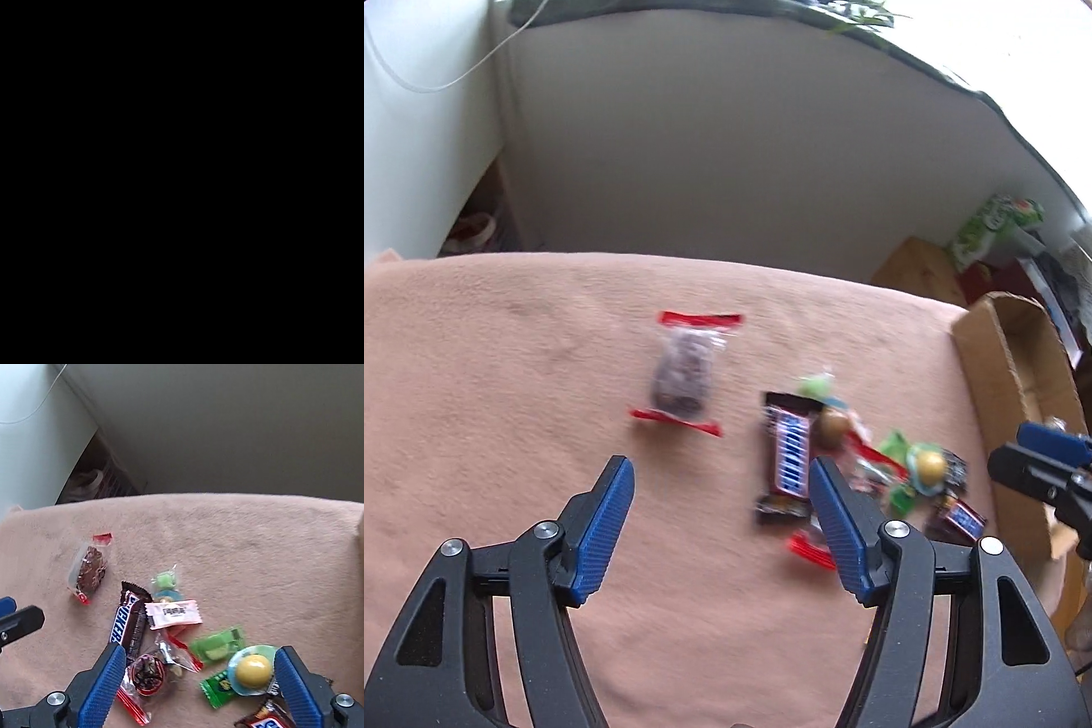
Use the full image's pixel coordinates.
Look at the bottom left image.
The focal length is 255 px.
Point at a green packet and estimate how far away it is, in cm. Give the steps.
Pixel: (217, 646)
Endpoints: (193, 654), (244, 639)
Size in the image = √((244 - 193)² + (654 - 639)²) = 53 px
Physical size ≈ 4.4 cm
Distance from the camera = focal length × physical size / size in the image = 255 × 4.4 / 53 = 21.2 cm
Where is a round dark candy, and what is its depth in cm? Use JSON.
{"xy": [149, 673], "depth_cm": 19.2}
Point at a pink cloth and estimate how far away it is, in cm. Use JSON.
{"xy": [259, 552], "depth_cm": 22.5}
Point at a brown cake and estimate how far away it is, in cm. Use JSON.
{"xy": [88, 568], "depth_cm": 24.2}
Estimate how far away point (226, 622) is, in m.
0.21
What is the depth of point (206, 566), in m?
0.24
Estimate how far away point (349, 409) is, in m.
0.43
